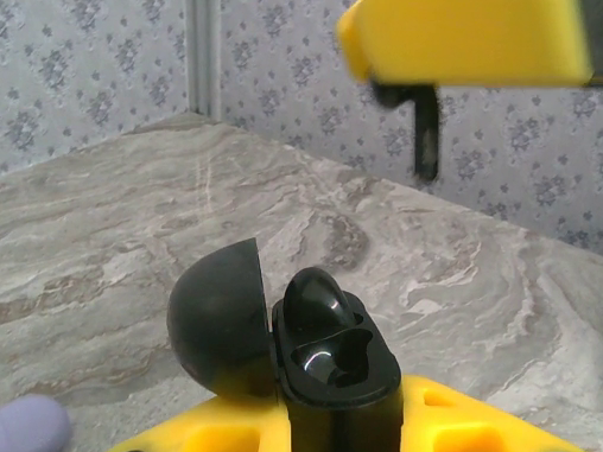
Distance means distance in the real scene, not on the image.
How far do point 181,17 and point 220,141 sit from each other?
223 millimetres

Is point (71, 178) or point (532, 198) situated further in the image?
point (532, 198)

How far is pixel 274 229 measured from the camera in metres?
0.532

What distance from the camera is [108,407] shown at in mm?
330

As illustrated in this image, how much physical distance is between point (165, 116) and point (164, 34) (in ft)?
0.426

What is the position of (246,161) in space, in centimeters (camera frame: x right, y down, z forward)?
(-7.7, -9.0, 66.8)

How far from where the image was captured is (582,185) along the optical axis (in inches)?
23.36

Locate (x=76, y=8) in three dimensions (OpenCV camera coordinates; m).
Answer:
(-0.283, -0.274, 0.609)

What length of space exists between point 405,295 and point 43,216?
0.389 meters

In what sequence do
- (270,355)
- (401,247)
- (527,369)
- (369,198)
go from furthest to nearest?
1. (369,198)
2. (401,247)
3. (527,369)
4. (270,355)

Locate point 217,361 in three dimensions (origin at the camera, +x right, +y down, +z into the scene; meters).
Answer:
(-0.012, 0.020, 0.069)

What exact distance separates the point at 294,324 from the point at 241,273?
0.018 m

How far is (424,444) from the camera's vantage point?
0.062m

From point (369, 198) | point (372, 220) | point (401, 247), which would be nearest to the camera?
point (401, 247)

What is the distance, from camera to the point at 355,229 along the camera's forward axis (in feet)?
1.795

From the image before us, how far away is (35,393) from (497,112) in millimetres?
594

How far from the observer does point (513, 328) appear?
0.429 metres

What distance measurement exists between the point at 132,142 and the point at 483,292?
1.690ft

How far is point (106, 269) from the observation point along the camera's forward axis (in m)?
0.450

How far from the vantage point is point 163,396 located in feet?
1.119

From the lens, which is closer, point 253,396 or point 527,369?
point 253,396

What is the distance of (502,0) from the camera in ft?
0.234

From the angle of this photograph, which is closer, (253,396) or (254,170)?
(253,396)
